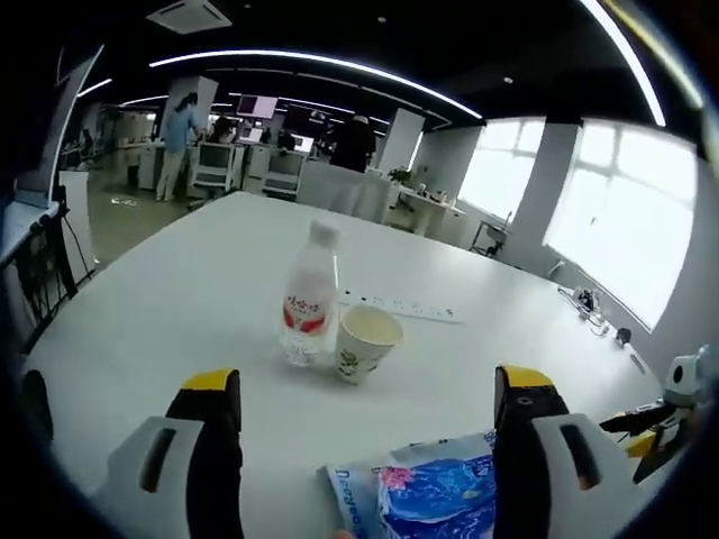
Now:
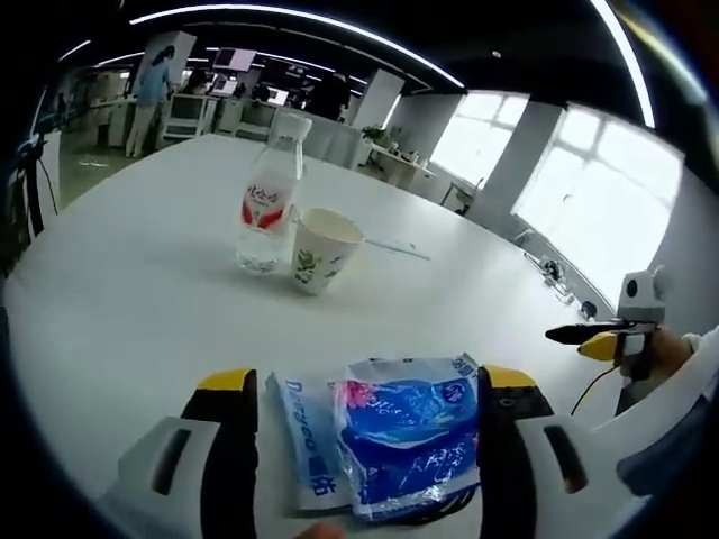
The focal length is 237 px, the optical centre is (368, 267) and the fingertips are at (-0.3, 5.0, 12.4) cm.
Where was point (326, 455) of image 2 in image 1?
[370, 531]
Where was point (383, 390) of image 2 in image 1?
[420, 471]
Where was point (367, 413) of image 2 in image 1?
[406, 494]
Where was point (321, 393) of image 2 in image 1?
[366, 478]
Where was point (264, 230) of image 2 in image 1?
[307, 333]
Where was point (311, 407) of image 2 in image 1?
[358, 491]
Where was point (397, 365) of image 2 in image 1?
[433, 447]
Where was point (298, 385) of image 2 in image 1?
[346, 473]
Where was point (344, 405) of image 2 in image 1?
[386, 489]
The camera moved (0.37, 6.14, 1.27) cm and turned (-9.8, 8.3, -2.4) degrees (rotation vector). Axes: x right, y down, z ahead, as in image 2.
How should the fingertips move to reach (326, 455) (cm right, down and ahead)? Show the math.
Match in image 1: (370, 531)
Lens distortion: too large to triangulate
Estimated depth: about 10.9 cm
Right of the camera: about -2.5 cm
Down from the camera: about 11.5 cm
Offset = (right, down, depth) - fingertips = (-2.5, 11.5, 10.9) - (-0.3, 5.0, 12.4) = (-2.2, 6.5, -1.5) cm
Would the fingertips close on that exact spot? no
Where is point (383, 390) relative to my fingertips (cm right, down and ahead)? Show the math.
Match in image 1: (420, 471)
Lens distortion: too large to triangulate
Estimated depth: about 16.9 cm
Right of the camera: about 1.2 cm
Down from the camera: about 9.7 cm
Offset = (right, down, depth) - fingertips = (1.2, 9.7, 16.9) - (-0.3, 5.0, 12.4) = (1.5, 4.7, 4.5) cm
Would the fingertips close on that exact spot? no
